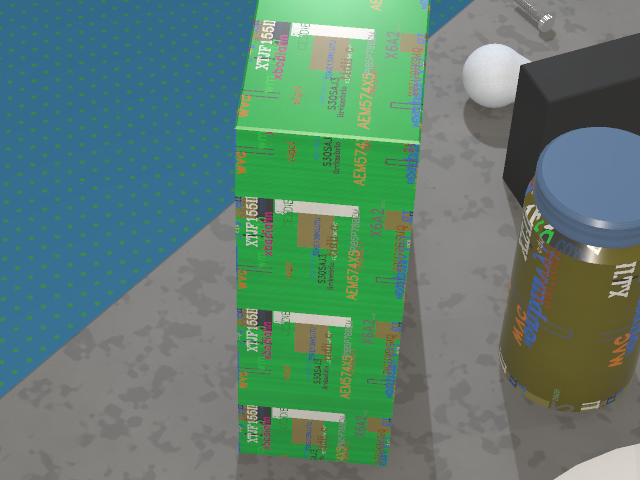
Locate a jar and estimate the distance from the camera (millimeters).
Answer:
(577, 274), 659 millimeters

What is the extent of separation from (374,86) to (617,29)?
358mm

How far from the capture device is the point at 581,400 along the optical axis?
0.718 m

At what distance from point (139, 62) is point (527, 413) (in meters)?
1.240

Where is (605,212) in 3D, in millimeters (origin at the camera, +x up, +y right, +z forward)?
(11, 111, 643)

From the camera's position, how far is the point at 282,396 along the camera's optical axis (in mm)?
679

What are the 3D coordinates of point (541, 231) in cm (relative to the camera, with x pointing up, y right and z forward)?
(0.3, 8.8, 66.1)

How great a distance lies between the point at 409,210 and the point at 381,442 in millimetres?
143

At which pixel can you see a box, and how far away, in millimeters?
(325,222), 598 millimeters

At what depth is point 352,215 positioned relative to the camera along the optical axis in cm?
59.4

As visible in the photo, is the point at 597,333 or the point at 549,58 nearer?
the point at 597,333

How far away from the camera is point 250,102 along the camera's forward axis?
575 mm

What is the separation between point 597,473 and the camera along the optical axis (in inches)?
27.26

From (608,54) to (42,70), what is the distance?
3.955ft

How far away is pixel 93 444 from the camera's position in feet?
2.340

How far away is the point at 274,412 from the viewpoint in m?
0.687

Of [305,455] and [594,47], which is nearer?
[305,455]

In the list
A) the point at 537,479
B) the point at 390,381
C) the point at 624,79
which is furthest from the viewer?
the point at 624,79

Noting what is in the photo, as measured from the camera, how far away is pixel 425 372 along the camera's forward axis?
744 mm
